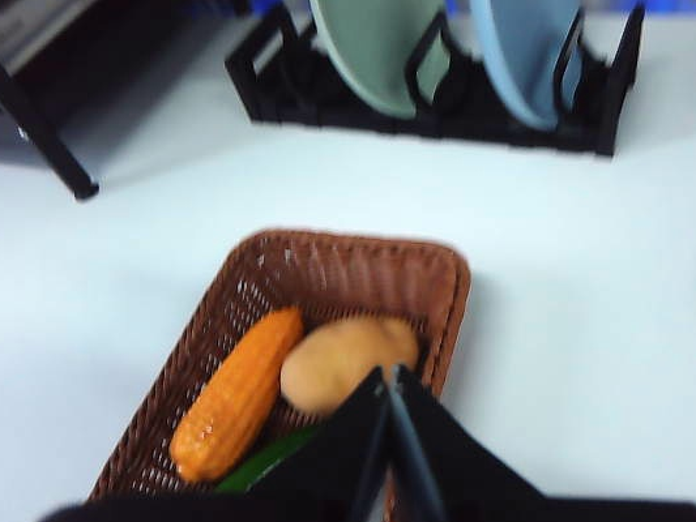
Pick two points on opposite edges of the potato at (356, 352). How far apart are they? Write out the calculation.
Actual span ≈ 9.5 cm
Opposite edges: (281, 394), (409, 323)
Span in the image = sqrt((409 - 281)^2 + (394 - 323)^2) = 146 px
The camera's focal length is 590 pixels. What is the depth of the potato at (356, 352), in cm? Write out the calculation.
Distance = focal length * actual span / span in the image = 590 * 9.5 / 146 = 38.4 cm
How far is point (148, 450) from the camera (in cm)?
38.6
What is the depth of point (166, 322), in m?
0.521
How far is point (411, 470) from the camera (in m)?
0.095
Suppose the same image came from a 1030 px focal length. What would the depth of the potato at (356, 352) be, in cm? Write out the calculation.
Distance = focal length * actual span / span in the image = 1030 * 9.5 / 146 = 67.0 cm
